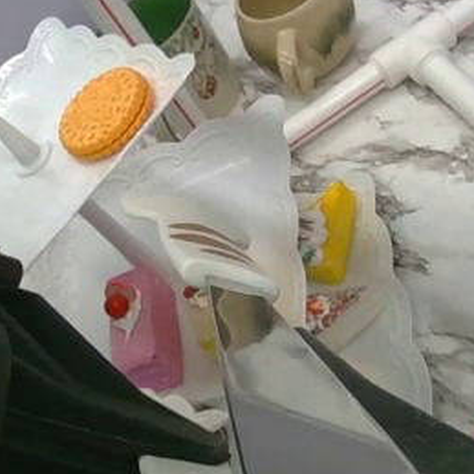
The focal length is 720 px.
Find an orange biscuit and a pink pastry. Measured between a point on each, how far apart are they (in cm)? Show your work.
Orange biscuit: at (110, 108), depth ~ 32.5 cm
Pink pastry: at (140, 301), depth ~ 39.1 cm
Offset across the image ~ 9.2 cm
Depth offset = 39.1 - 32.5 = 6.6 cm
Straight-line distance = sqrt(offset across the image**2 + depth offset**2) = sqrt(9.2**2 + 6.6**2) = 11.3 cm
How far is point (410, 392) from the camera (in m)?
0.457
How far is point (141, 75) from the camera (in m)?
0.330
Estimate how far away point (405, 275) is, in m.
0.513
